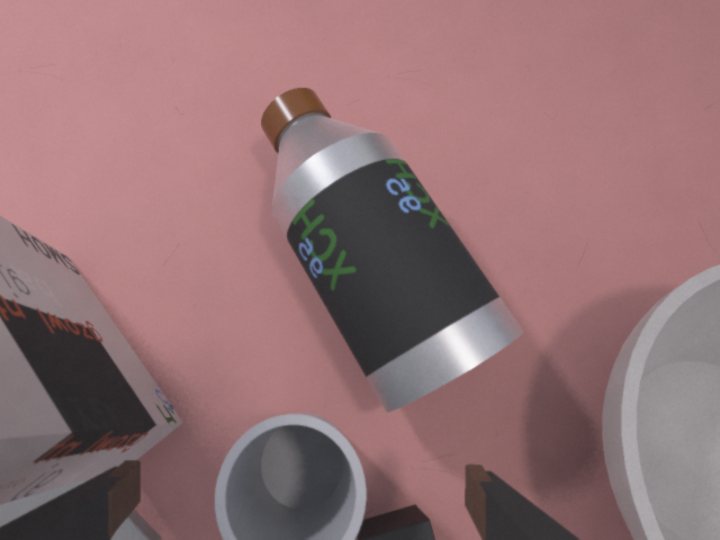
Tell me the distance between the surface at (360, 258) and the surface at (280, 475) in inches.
3.9
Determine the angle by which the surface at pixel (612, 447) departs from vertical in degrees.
17
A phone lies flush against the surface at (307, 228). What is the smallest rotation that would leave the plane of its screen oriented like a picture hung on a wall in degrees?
37
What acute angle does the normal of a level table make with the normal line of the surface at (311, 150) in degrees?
36
